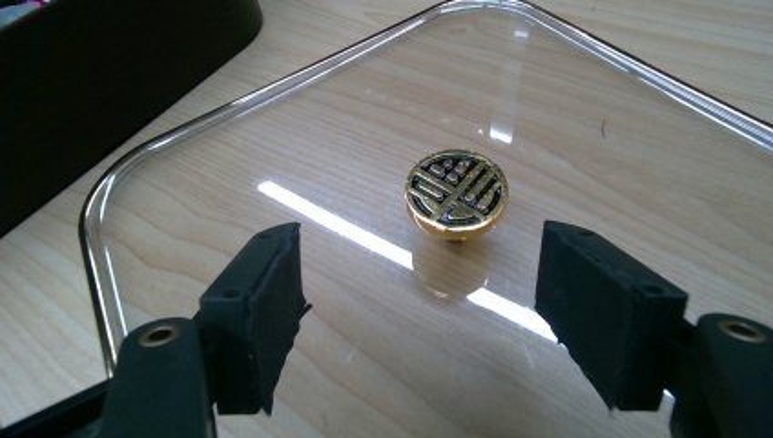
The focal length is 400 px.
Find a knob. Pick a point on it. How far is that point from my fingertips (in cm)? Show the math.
Where the fingertips would meet: pixel (417, 242), depth: about 11.2 cm
Knob: pixel (456, 192), depth: about 12.5 cm
Forward = object depth - fingertip depth = 12.5 - 11.2 = 1.3 cm
Right of the fingertips: about 1.4 cm
Down from the fingertips: about -1.5 cm
Straight-line distance = sqrt(forward^2 + right^2 + down^2) = sqrt(1.3^2 + 1.4^2 + (-1.5)^2) = 2.4 cm
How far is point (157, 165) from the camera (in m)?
0.190
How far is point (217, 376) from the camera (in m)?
0.067
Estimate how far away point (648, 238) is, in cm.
14.1
